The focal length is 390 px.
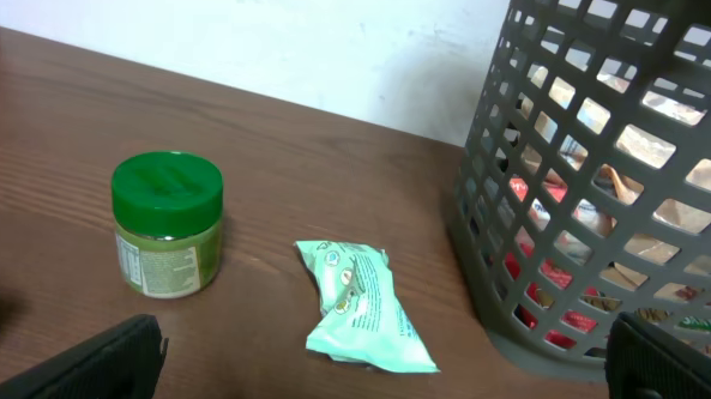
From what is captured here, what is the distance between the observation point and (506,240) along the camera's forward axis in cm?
28.4

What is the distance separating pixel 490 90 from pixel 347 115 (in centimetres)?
30.7

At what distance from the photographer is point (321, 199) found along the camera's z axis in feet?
1.36

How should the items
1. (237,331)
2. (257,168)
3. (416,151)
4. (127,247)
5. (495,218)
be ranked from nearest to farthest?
(127,247) → (237,331) → (495,218) → (257,168) → (416,151)

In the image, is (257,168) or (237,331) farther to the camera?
(257,168)

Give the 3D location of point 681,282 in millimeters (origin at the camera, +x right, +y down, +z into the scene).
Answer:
(174, 44, 208)

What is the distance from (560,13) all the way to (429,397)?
0.845 feet

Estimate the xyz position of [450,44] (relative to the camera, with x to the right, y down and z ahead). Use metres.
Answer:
(0.132, -0.216, 0.544)

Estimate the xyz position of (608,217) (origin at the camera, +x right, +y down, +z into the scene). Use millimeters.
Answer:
(141, 10, 217)

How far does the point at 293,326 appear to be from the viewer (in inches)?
10.88

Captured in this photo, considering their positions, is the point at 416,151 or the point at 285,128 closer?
the point at 285,128

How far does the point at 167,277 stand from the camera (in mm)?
250

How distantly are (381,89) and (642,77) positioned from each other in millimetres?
431

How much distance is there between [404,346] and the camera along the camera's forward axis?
245mm

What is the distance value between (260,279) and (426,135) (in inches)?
15.93

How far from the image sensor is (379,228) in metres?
0.40

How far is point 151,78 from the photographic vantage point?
0.55 metres

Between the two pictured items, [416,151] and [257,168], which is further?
[416,151]

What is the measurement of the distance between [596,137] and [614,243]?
0.06 m

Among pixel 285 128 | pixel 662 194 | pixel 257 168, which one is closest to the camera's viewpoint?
pixel 662 194

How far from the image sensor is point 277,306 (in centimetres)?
28.7

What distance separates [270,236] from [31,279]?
16.9cm

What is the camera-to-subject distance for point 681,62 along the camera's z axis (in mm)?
165
